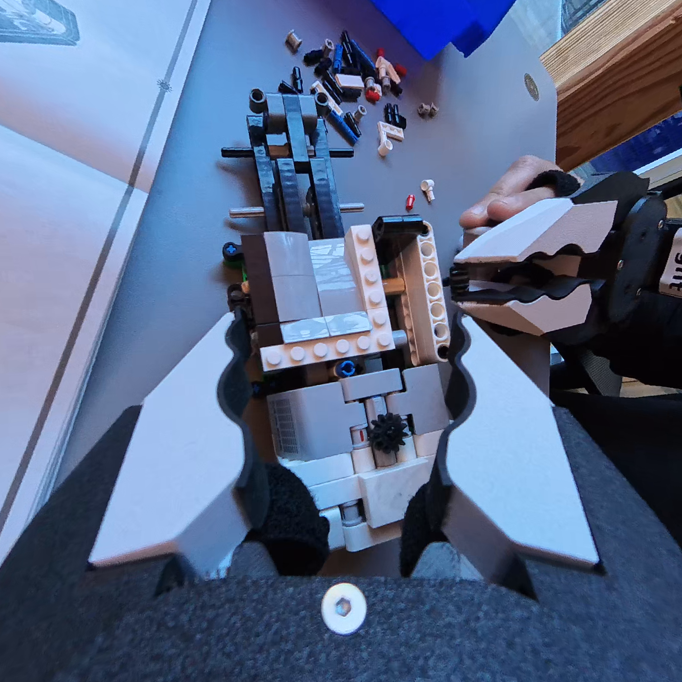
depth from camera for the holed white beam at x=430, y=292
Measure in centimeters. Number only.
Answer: 14.6
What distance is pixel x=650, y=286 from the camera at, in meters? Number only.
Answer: 0.230
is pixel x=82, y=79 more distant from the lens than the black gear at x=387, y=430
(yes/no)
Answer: Yes
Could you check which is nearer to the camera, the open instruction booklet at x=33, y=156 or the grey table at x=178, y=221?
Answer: open instruction booklet
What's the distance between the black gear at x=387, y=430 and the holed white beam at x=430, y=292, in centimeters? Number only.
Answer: 5.8
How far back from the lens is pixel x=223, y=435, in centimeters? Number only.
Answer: 8.1
